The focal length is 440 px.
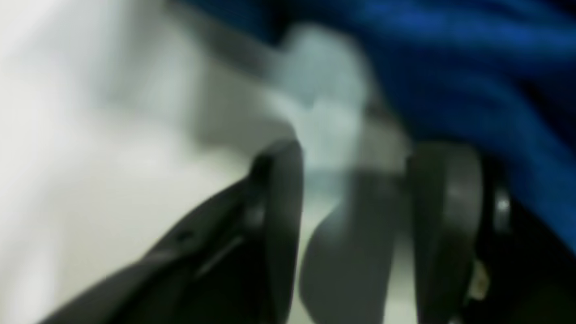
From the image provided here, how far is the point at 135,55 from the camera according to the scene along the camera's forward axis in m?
0.112

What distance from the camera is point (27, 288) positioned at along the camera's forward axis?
0.338ft

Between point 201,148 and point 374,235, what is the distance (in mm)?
53

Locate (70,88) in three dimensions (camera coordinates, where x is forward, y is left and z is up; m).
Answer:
(0.108, 0.046, 0.016)

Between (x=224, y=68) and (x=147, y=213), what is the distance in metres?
0.040

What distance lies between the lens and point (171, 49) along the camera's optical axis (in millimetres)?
114

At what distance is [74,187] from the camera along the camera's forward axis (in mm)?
107

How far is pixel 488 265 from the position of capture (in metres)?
0.079

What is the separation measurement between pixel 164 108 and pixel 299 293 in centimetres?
5.8

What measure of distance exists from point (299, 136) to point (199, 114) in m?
0.026

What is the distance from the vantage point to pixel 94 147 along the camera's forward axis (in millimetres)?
108

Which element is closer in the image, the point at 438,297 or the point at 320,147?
the point at 438,297

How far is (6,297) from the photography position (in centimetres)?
10.2

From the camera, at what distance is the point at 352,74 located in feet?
0.420

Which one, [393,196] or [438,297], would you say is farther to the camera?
[393,196]

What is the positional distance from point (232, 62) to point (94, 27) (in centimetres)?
3.0

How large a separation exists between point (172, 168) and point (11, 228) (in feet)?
0.110

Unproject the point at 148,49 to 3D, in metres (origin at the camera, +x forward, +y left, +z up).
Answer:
(0.113, 0.031, 0.026)

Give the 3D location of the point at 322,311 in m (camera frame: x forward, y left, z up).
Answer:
(0.121, -0.010, -0.042)

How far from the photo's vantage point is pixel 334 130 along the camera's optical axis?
12.6 cm
